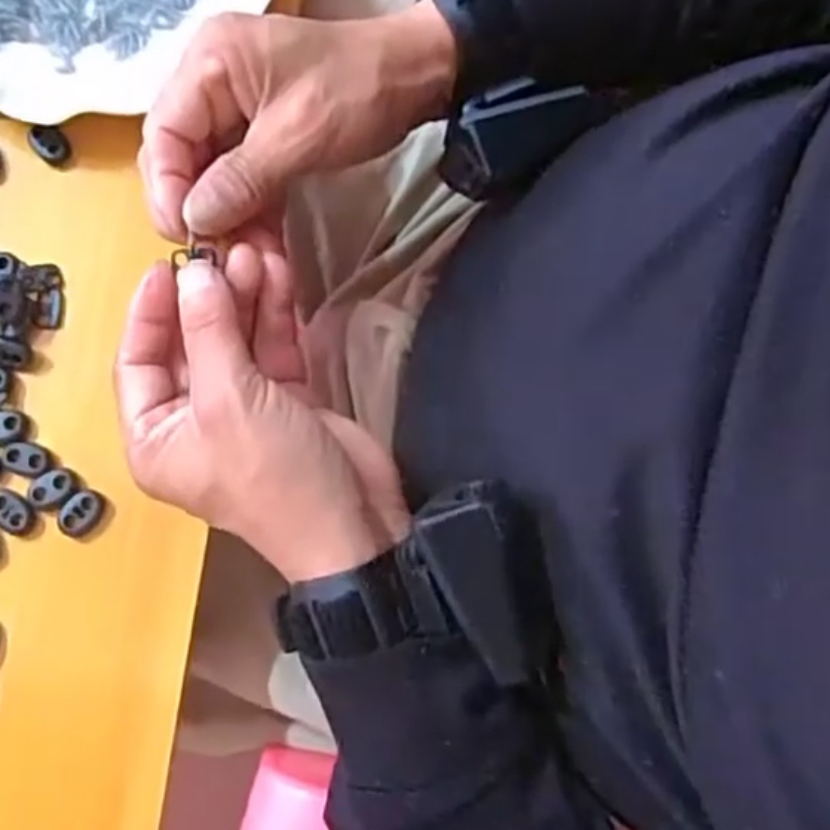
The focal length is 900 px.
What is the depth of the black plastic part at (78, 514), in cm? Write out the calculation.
Opposite edges: (97, 493), (66, 536)
Actual size ≈ 2.3 cm
Size in the image = √((97 − 66)² + (536 − 493)²) = 53 px
Distance = focal length × actual size / size in the image = 900 × 2.3 / 53 = 39.1 cm
